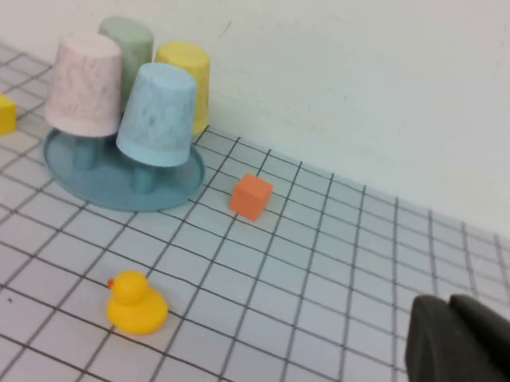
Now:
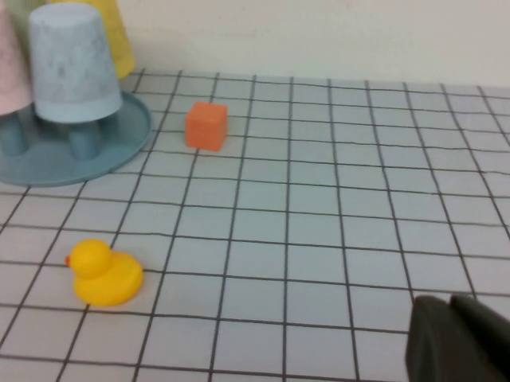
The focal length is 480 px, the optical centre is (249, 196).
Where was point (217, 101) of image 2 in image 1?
[264, 175]
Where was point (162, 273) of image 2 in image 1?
[181, 318]
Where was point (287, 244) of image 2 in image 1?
[295, 326]
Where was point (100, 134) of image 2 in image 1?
[158, 173]
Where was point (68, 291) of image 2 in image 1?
[99, 309]
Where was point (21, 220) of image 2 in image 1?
[74, 231]
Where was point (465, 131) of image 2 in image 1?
[472, 273]
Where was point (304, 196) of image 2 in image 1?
[320, 288]
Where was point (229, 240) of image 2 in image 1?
[245, 307]
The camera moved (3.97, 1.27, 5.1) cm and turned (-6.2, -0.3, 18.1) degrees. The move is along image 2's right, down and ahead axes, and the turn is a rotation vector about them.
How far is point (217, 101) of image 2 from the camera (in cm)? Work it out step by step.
Same point in image 1: (264, 175)
Lens distortion: small
Without the rotation = (264, 175) rotated by (6.2, 0.3, -18.1) degrees = (251, 119)
Disparity in x = 251 − 217 = 34 px
Pixels from centre = 251 − 249 = 2 px
Depth = (focal length × move right − pixels from centre × move ahead) / disparity = (480 × 3.97 − 2 × 5.1) / 34 = (1905.6 − 10.2) / 34 = 1895.4 / 34 = 55.7 cm
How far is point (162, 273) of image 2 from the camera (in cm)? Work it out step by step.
Same point in image 1: (181, 318)
Lens distortion: small
Without the rotation = (181, 318) rotated by (6.2, 0.3, -18.1) degrees = (217, 279)
Disparity in x = 217 − 162 = 55 px
Pixels from centre = 217 − 249 = -32 px
Depth = (focal length × move right − pixels from centre × move ahead) / disparity = (480 × 3.97 − (-32) × 5.1) / 55 = (1905.6 − (-163.2)) / 55 = 2068.8 / 55 = 37.6 cm
